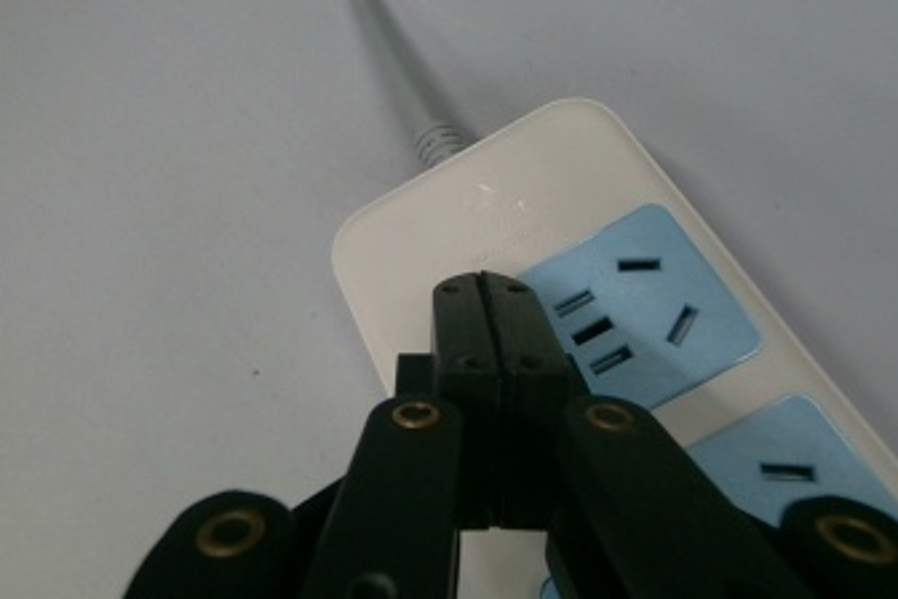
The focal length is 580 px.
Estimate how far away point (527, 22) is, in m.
0.172
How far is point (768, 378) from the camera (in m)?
0.098
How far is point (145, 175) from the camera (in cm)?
19.2
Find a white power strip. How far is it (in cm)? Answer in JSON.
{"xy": [559, 175], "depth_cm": 12.1}
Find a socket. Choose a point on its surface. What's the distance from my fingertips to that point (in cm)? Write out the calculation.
Where the fingertips would meet: at (464, 311), depth ~ 11.2 cm
Socket: at (650, 322), depth ~ 10.6 cm
Ahead = object depth - fingertip depth = 10.6 - 11.2 = -0.6 cm
Right of the fingertips ~ 3.4 cm
Down from the fingertips ~ 0.2 cm
Total distance = sqrt(ahead**2 + right**2 + down**2) = sqrt((-0.6)**2 + 3.4**2 + 0.2**2) = 3.5 cm
